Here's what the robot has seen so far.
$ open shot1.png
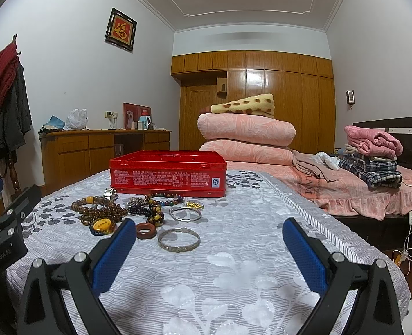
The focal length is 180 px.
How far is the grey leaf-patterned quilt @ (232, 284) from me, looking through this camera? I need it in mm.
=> The depth is 122 millimetres.
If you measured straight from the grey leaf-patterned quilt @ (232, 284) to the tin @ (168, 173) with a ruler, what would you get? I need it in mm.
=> ~249 millimetres
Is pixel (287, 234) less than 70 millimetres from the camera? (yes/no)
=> No
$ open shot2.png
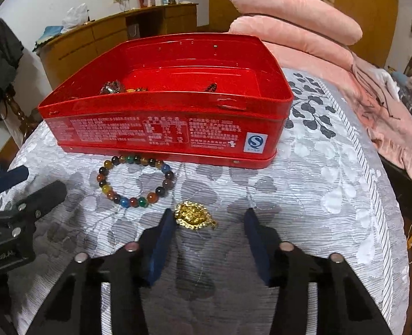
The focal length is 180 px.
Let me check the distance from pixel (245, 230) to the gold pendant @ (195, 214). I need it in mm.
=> I get 36 millimetres.
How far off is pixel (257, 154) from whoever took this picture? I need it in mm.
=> About 134 millimetres from the camera.
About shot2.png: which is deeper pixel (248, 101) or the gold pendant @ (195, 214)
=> That's the gold pendant @ (195, 214).
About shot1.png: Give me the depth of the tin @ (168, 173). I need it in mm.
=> I'd say 337 millimetres.
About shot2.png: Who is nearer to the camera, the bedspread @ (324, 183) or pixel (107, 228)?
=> Pixel (107, 228) is nearer the lens.
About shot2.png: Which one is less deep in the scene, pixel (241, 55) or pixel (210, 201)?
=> The closer one is pixel (210, 201).
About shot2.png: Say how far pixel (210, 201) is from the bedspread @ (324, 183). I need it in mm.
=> It's about 106 millimetres.
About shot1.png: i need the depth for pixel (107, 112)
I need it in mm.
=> It's about 2176 millimetres away.
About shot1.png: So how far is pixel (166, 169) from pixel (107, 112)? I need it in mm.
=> The distance is about 2401 millimetres.
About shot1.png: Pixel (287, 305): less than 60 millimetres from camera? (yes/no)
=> No
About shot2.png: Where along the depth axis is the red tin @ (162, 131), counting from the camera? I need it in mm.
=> Close to 128 millimetres.
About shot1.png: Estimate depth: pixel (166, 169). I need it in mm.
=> About 336 millimetres from the camera.
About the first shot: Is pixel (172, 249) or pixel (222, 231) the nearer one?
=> Closer: pixel (172, 249)
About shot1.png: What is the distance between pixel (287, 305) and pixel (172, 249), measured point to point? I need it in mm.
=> It's about 126 millimetres.
